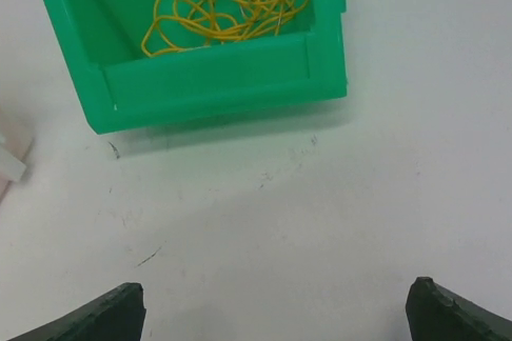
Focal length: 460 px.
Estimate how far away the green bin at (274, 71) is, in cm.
19.7
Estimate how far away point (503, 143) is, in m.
0.20
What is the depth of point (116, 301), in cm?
12.4
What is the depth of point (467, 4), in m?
0.24
